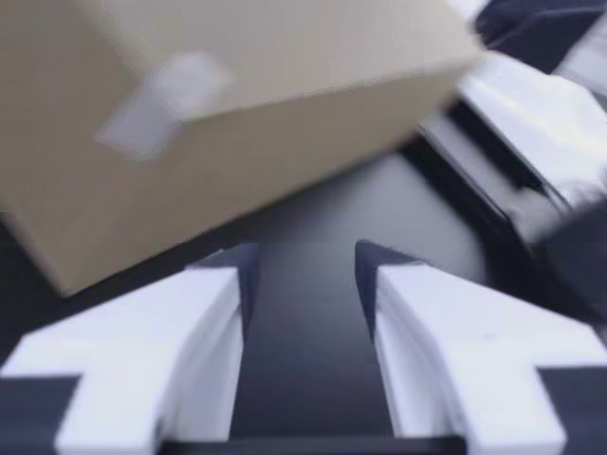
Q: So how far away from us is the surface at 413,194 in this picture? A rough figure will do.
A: 0.55 m
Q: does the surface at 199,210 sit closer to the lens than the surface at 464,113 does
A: yes
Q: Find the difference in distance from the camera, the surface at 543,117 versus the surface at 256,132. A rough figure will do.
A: 0.61 m
